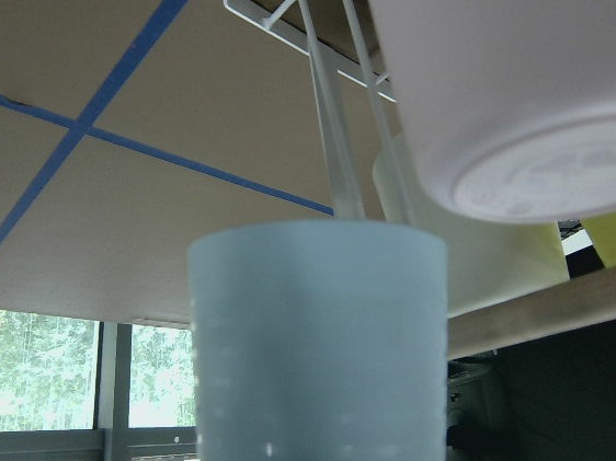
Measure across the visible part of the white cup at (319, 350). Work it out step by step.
True size ≈ 5.3 cm
Endpoints: (195, 350), (445, 350)
Size in the image = 445 - 195 = 250 px
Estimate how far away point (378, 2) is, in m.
0.117
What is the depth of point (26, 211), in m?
0.407
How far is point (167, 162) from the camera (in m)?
0.361
